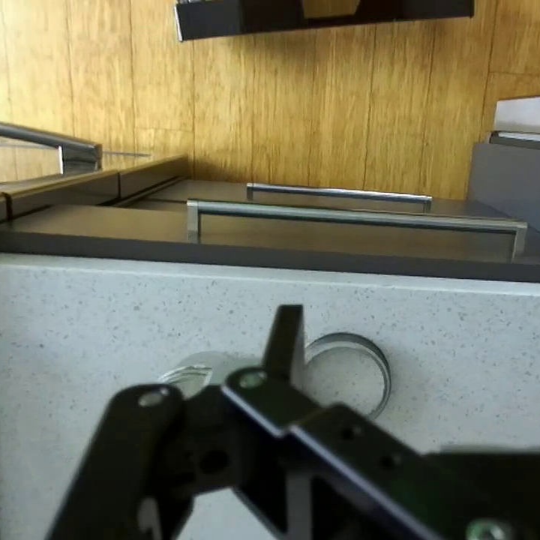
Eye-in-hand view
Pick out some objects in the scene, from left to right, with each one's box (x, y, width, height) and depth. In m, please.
- gray drawer cabinet: [132, 180, 395, 82]; 0.532 m
- round metal ring: [304, 332, 88, 87]; 0.477 m

